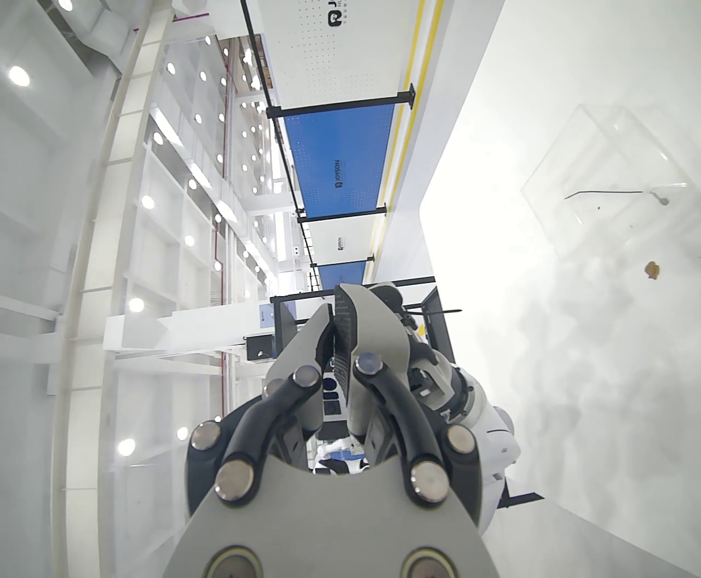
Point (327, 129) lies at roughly 186.9 centimetres from the camera.
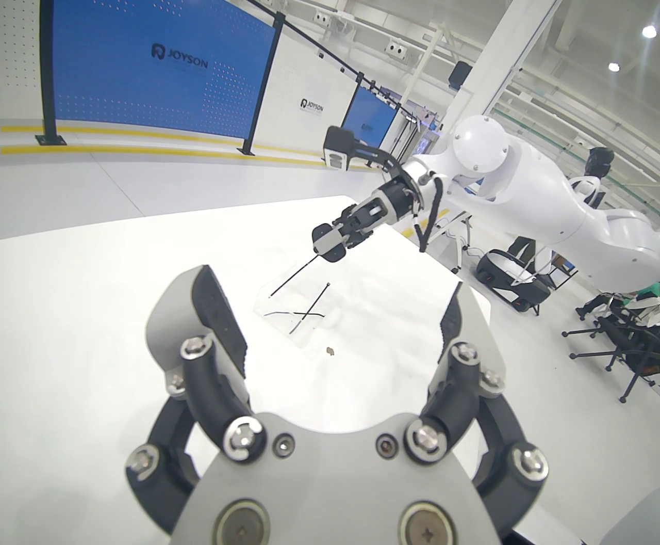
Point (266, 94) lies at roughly 216.9 centimetres from the camera.
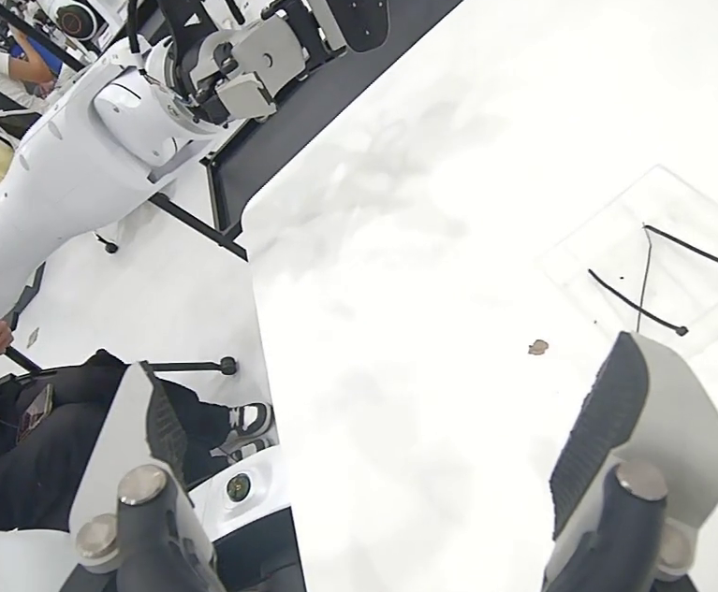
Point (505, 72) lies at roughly 42.8 centimetres from the camera.
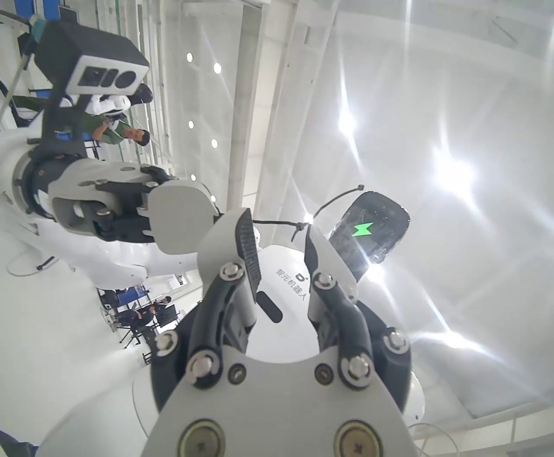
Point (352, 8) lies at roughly 322.7 centimetres from the camera.
